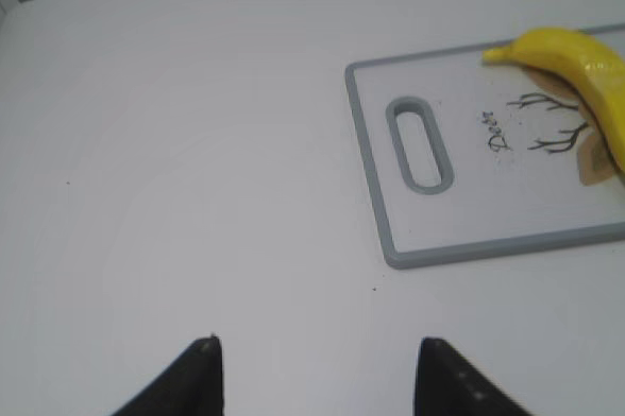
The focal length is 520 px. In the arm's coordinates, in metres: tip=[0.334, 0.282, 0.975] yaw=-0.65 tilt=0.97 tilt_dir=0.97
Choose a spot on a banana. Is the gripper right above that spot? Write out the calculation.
Banana: at (569, 53)
Going straight down, the gripper lands: below the image
Offset right in the image ≈ 0.201 m
Offset up in the image ≈ 0.342 m
Image right, in the arm's axes = (cos(yaw), sin(yaw)) = (cos(-0.65), sin(-0.65)) = (0.796, -0.605)
Image up, in the arm's axes = (-sin(yaw), cos(yaw)) = (0.605, 0.796)
Move = offset right · image right + offset up · image up = 0.201 · (0.796, -0.605) + 0.342 · (0.605, 0.796) = (0.367, 0.151) m
Goal = tip + move = (0.334, 0.282) + (0.367, 0.151) = (0.701, 0.433) m
Distance to move = √(0.367² + 0.151²) = 0.397 m
Lined up (within 0.02 m)? 0.397 ≥ 0.02, so no
